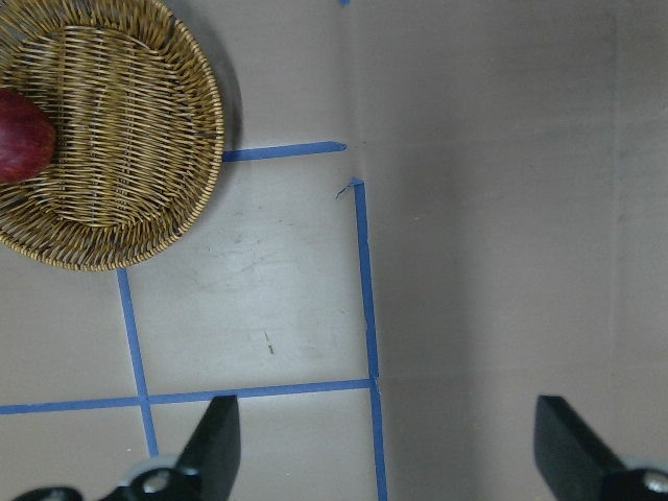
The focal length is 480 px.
In the actual world, the spot at x=391, y=390 is how far from the spot at x=431, y=294?
10.7 cm
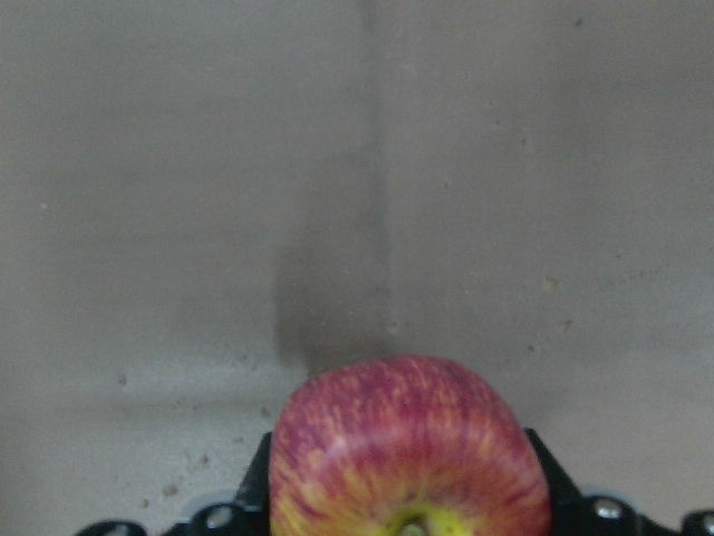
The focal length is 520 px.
In the actual world, the spot at x=504, y=176 is how far from the spot at x=198, y=423?
11.7 cm
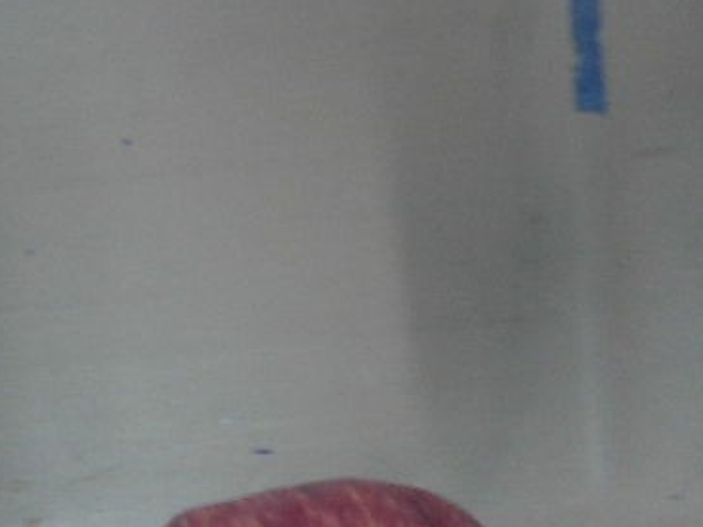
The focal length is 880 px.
In the actual world, the spot at x=4, y=151 is how far from the spot at x=83, y=394?
8.3 cm
